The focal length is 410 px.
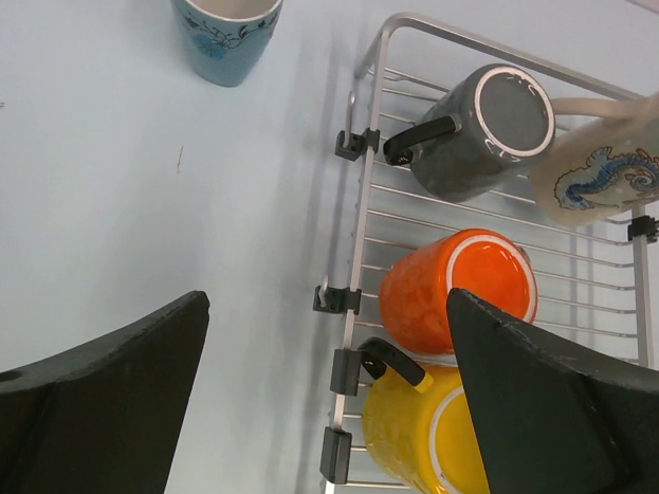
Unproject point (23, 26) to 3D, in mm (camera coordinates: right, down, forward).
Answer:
(-252, -181, 341)

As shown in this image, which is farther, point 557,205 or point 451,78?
point 451,78

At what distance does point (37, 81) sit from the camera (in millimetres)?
335

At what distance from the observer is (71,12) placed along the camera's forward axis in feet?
1.163

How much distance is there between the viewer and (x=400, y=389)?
0.273 m

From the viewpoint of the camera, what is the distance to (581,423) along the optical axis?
2.78 inches

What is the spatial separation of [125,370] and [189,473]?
0.270 meters

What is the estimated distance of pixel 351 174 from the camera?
1.309ft

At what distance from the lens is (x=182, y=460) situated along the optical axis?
31.1 cm

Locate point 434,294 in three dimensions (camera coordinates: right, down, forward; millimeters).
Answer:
(67, 31, 265)

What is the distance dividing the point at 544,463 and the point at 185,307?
4.03 inches

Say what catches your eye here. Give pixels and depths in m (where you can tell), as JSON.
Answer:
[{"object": "dish rack", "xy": [367, 196]}, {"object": "worktop", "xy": [149, 205], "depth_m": 0.341}]

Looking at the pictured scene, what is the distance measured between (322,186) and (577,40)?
416mm

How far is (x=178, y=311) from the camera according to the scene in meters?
0.122

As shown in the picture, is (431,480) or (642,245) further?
(642,245)

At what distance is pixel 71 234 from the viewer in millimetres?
320

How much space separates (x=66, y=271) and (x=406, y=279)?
25.8cm

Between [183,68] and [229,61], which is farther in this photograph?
[183,68]
